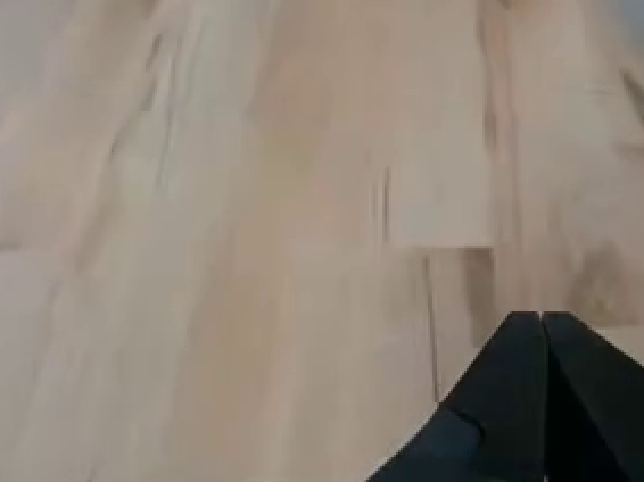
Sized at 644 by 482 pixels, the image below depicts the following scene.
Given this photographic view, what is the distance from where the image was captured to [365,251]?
237mm

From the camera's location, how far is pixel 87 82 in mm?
313

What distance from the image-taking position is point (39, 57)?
32.7 cm

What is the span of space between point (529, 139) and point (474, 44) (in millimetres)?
64

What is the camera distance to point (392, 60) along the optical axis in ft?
0.991

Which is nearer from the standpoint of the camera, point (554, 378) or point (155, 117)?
point (554, 378)

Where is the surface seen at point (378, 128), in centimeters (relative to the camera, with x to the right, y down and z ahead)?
(2.2, -4.2, 27.5)

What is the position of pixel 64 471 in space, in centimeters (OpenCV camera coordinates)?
(-6.2, 5.7, 20.2)

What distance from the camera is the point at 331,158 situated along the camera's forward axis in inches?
10.52

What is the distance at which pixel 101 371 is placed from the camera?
0.726 ft

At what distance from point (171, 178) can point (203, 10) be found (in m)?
0.107

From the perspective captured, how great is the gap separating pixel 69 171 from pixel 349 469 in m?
0.152

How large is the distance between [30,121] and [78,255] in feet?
0.248

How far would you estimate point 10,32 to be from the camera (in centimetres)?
34.3

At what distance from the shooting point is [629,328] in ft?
0.664

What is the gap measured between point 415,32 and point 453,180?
0.092 metres

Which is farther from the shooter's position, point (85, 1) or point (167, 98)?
point (85, 1)

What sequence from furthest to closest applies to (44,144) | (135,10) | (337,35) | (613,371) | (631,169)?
1. (135,10)
2. (337,35)
3. (44,144)
4. (631,169)
5. (613,371)

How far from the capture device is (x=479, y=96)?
28.0 centimetres

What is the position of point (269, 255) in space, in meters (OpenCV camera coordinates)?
(-0.015, 0.005, 0.241)

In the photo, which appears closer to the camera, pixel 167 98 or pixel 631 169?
pixel 631 169

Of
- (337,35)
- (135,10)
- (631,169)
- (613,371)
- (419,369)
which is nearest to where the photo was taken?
(613,371)

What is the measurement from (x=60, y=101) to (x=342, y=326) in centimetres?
15.7
